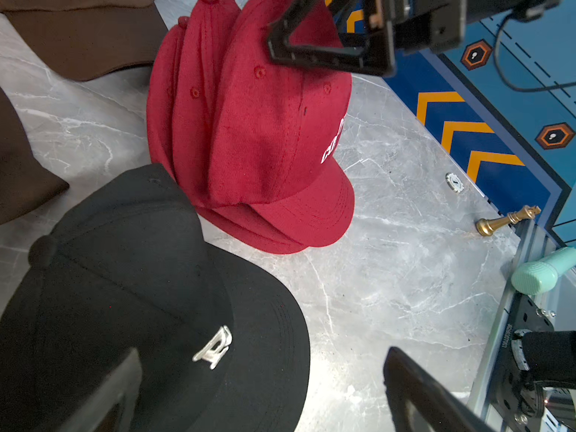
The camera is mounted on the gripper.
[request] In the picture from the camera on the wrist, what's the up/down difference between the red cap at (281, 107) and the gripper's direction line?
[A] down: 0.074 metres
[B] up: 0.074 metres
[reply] B
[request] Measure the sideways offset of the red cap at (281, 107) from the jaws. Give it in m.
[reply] right: 0.011 metres
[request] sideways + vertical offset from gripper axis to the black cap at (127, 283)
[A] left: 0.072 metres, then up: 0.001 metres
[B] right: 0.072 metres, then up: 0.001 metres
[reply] A
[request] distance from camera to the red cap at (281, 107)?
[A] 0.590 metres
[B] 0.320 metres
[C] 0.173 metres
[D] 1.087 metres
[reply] C
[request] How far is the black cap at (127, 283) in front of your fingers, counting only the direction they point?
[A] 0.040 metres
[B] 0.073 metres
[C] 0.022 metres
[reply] A
